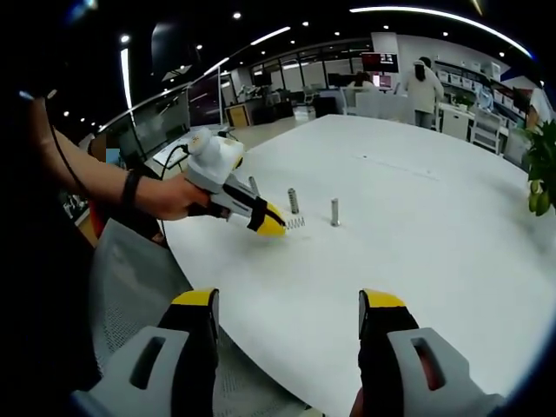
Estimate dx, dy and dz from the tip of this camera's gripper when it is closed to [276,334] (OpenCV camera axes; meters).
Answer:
(-0.015, 0.102, 0.080)

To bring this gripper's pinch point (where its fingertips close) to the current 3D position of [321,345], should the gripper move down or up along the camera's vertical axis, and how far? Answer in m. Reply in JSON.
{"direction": "down", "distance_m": 0.106}

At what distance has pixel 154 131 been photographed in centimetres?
438.5

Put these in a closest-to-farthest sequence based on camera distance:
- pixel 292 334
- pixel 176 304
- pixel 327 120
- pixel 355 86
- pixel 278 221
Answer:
pixel 176 304, pixel 292 334, pixel 278 221, pixel 327 120, pixel 355 86

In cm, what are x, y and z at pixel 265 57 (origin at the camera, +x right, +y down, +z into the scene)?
(-64.7, -503.0, 439.1)

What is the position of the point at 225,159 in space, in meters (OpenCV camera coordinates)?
(-0.077, -0.068, 0.221)

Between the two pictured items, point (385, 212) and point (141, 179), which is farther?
point (385, 212)

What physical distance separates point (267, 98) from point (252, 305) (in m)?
5.504

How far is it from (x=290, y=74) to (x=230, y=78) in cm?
195.2

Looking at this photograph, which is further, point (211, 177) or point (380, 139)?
point (380, 139)

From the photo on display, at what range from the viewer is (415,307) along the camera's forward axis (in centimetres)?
18.4

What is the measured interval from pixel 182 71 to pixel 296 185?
5.909m

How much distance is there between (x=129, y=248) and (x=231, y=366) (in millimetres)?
289

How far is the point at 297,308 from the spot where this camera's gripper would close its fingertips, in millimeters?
129

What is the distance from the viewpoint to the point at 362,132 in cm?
74.2

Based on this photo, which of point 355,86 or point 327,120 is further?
point 355,86

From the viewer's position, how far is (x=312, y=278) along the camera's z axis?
26.5 centimetres

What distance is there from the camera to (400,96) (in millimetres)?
932

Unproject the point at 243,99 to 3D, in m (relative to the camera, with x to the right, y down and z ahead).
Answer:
(-1.251, -3.391, 4.683)

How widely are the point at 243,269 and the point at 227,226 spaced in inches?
5.31

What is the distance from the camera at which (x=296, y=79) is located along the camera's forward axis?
466.6 centimetres

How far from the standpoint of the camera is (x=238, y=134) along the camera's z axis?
4387 mm

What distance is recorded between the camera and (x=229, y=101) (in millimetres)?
4981

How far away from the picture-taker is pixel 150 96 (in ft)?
12.341

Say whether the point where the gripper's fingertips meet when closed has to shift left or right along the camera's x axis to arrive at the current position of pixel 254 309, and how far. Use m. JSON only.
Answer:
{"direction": "left", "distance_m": 0.048}

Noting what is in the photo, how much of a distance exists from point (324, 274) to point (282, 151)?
21.40 inches

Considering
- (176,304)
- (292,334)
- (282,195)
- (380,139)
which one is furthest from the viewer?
(380,139)
